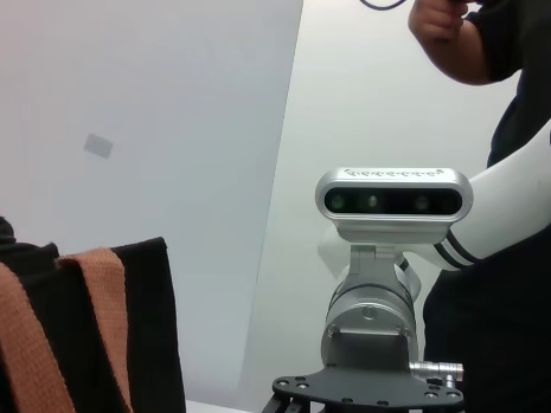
Prompt: closest to cam between the surface at (33, 141) and the surface at (472, 114)?
Response: surface at (33, 141)

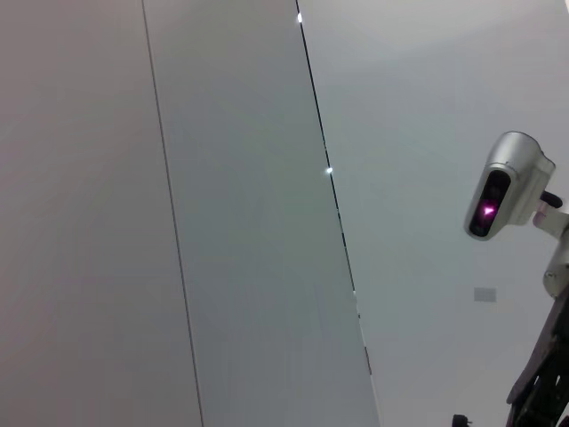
Prompt: closest to cam between the surface at (215, 110) and the surface at (454, 252)?
Response: surface at (215, 110)

